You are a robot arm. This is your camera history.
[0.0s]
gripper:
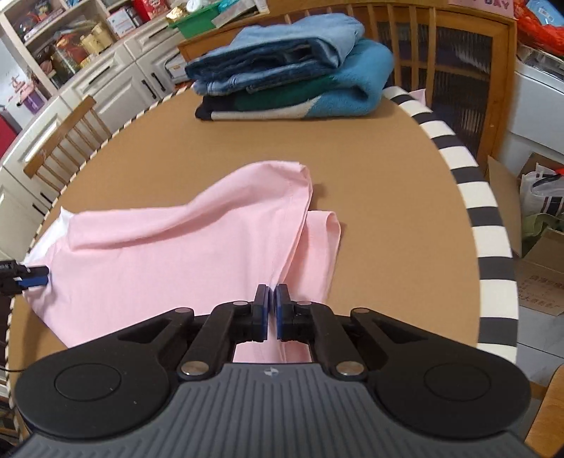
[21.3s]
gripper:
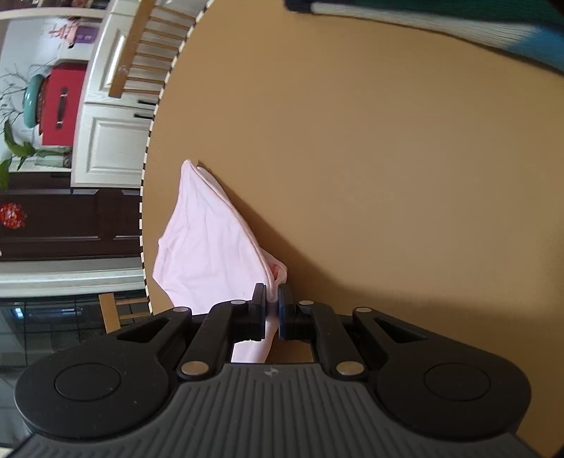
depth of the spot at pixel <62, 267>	1753 millimetres
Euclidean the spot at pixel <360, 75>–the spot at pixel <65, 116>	1302 millimetres
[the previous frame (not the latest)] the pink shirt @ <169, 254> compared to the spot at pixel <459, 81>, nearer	the pink shirt @ <169, 254>
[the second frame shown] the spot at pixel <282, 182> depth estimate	203 millimetres
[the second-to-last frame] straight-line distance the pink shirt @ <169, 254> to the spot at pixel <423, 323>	221 millimetres
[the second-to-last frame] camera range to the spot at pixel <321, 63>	230 millimetres
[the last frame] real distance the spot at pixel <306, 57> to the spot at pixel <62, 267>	2485 millimetres
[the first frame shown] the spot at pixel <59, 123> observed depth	850 millimetres
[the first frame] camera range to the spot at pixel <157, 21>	1014 millimetres
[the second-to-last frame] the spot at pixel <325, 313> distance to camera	90 millimetres
